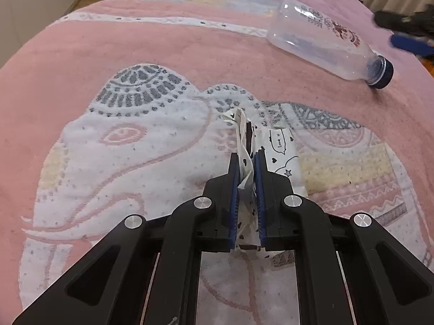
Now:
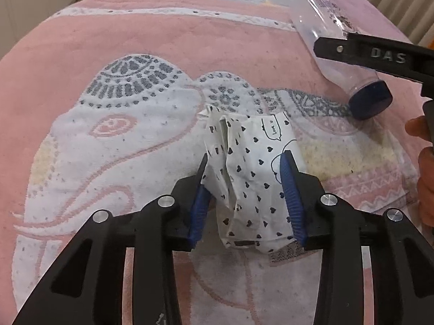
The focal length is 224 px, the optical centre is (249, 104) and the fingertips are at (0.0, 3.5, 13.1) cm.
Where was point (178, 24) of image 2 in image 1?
[185, 34]
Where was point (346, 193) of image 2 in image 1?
[343, 203]
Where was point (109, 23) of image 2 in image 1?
[118, 31]
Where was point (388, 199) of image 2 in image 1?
[383, 209]
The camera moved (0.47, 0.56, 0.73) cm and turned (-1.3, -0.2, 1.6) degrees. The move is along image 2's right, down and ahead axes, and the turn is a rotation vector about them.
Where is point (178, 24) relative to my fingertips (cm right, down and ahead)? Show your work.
In image 1: (185, 34)
Lens distortion: too large to triangulate
Depth by eye ≈ 19.1 cm
Right of the camera ≈ -6.6 cm
Down from the camera ≈ -7.4 cm
From the fingertips = (right, down, depth) - fingertips = (-6.6, -7.4, 19.1) - (0.0, 3.5, 13.1) = (-6.6, -10.9, 6.0) cm
Is that point where the fingertips would close? no
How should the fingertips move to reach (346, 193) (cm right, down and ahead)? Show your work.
In image 1: (343, 203)
Lens distortion: too large to triangulate
Depth by eye ≈ 13.7 cm
Right of the camera ≈ 6.8 cm
Down from the camera ≈ 6.3 cm
From the fingertips = (right, down, depth) - fingertips = (6.8, 6.3, 13.7) - (0.0, 3.5, 13.1) = (6.8, 2.8, 0.6) cm
Is that point where the fingertips would close? no
